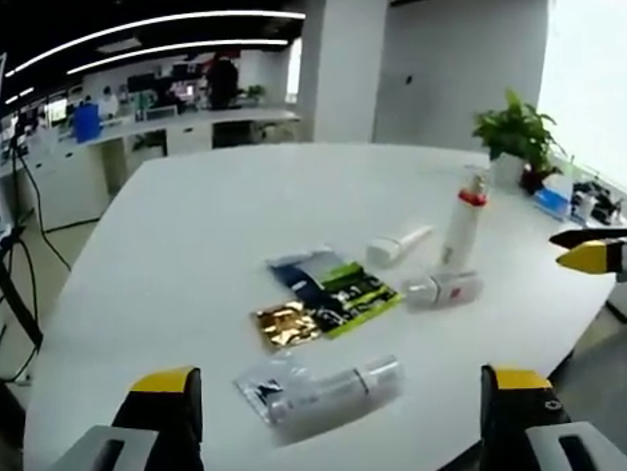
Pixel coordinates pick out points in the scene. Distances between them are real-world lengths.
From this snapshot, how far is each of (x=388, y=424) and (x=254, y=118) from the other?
2.594 m

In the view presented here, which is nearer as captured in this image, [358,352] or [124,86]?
[358,352]

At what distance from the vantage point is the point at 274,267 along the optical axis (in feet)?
1.275

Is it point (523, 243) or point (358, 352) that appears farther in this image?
point (523, 243)

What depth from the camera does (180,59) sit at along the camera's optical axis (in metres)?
4.035

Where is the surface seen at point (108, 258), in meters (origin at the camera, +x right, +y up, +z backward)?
(-0.354, -0.033, -0.391)

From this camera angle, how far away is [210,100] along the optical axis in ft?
12.081

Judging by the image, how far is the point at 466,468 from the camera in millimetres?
149

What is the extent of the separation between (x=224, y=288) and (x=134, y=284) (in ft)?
0.470

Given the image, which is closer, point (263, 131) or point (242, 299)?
point (242, 299)

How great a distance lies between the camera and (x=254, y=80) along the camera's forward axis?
4.871 m

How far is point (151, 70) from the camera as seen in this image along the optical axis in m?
3.887

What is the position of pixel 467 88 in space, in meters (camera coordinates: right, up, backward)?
(1.483, 1.481, -2.212)

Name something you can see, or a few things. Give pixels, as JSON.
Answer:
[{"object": "clear wrapper", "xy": [326, 391]}]

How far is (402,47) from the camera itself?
2.806 meters

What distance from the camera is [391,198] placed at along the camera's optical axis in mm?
659

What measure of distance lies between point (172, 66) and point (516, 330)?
213.78 inches

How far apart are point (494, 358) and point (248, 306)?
0.975ft
